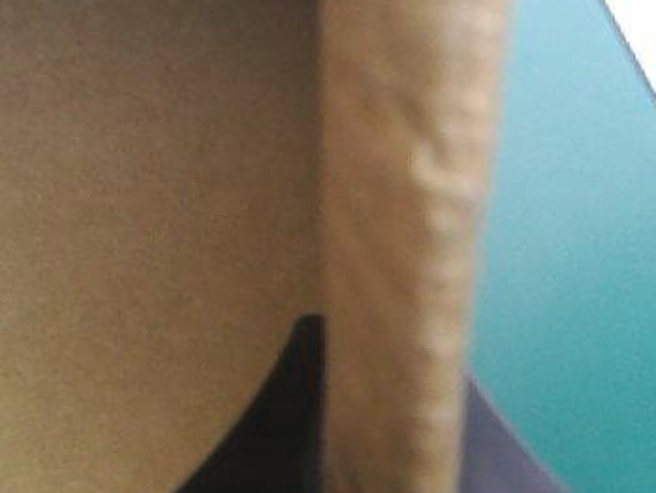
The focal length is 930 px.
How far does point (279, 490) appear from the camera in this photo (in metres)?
0.081

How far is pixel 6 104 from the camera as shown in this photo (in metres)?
0.157

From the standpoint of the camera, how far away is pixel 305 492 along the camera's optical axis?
0.082m

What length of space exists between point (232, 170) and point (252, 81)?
1.6 cm

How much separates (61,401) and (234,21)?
7.4cm

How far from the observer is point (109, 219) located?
16.4 cm

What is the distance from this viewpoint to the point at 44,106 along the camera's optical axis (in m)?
0.157

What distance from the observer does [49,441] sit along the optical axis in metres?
0.173

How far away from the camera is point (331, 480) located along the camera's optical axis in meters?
0.085

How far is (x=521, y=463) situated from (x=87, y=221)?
3.94 inches

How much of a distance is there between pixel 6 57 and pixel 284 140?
4.8 cm

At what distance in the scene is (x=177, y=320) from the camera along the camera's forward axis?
0.170 metres

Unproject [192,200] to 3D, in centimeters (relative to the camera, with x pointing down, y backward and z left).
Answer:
(-0.8, -16.4, 2.4)

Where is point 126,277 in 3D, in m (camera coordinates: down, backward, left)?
(0.005, -0.167, 0.035)

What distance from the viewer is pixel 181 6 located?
0.154 metres

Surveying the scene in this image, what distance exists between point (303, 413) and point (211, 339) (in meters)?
0.079

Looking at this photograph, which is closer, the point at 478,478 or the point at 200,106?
the point at 478,478

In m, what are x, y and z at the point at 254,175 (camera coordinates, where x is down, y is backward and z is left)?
(-0.012, -0.164, 0.013)

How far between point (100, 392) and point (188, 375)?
0.62 inches

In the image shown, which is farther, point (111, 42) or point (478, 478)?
point (111, 42)
